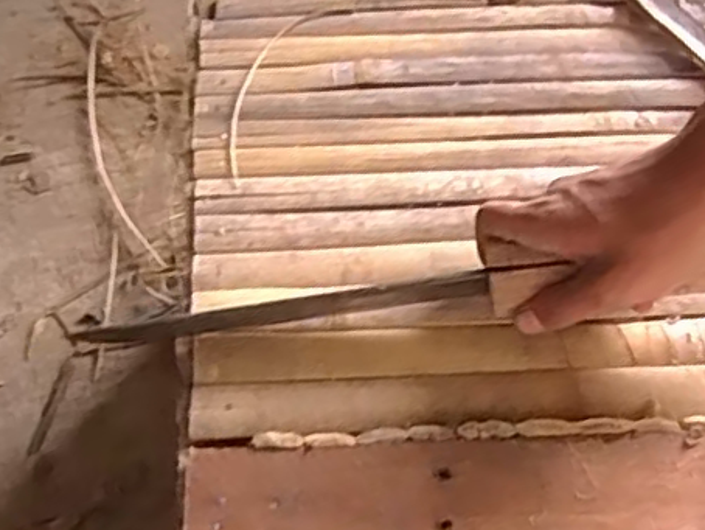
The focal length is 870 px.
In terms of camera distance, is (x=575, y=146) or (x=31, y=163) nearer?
(x=575, y=146)

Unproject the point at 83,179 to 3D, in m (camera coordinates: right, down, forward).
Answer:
(-0.342, -0.109, 1.085)

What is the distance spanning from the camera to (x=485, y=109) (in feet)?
1.873

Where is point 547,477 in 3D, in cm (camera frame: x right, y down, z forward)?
(10.1, 11.0, 45.4)

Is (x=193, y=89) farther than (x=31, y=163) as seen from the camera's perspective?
No

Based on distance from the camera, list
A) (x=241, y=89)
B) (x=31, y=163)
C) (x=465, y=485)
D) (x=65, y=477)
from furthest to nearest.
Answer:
(x=31, y=163), (x=65, y=477), (x=241, y=89), (x=465, y=485)

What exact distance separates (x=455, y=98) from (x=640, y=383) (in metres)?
0.217

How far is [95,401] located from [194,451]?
0.523 metres

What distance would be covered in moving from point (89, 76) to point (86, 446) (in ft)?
1.680

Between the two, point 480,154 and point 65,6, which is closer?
point 480,154

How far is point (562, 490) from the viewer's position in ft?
1.481

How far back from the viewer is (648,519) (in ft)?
1.465

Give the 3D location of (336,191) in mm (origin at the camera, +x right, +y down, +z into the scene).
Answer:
(-10, -46, 544)

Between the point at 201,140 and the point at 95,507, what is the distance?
1.667 ft

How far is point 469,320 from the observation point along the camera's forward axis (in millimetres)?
504

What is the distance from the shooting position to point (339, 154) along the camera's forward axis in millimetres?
559

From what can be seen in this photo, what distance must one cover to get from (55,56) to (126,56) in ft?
0.354

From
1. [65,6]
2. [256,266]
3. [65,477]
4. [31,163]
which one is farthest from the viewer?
[65,6]

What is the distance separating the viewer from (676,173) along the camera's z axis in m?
0.410

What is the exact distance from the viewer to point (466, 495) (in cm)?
45.3

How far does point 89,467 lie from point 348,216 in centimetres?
53.5

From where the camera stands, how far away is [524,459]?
0.460 m

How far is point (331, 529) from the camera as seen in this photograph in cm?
44.5
